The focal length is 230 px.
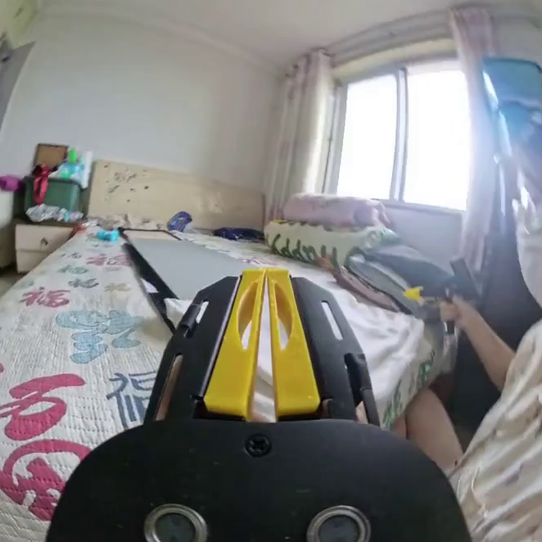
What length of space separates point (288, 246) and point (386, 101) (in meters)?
2.566

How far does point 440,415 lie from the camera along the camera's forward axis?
658 millimetres

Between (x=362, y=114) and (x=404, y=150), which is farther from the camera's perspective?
(x=362, y=114)

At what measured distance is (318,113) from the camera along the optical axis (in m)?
2.902

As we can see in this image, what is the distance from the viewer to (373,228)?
5.986ft

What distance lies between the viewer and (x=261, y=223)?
13.250 ft

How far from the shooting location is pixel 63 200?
1.890 metres

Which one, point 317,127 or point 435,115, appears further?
point 317,127

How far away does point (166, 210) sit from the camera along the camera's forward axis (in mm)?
3002

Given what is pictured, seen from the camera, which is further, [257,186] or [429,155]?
[257,186]

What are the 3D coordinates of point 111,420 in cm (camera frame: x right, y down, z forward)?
(-21.7, 20.8, 23.1)

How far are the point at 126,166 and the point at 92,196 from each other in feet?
1.986

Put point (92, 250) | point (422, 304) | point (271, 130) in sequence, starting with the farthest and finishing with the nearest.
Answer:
1. point (271, 130)
2. point (92, 250)
3. point (422, 304)

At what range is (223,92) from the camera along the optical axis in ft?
9.915

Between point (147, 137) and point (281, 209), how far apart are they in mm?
2244

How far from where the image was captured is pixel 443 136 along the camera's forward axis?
1923mm

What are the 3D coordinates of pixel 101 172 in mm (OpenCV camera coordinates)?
(-2225, -1292, 2364)

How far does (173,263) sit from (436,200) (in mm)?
2643

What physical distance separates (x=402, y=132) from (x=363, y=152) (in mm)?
644

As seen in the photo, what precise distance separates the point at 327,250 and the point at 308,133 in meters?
2.120

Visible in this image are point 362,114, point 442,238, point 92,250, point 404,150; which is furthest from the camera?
point 362,114

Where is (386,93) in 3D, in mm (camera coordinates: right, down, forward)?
(1651, -2484, 2430)

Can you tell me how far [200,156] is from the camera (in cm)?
314.5
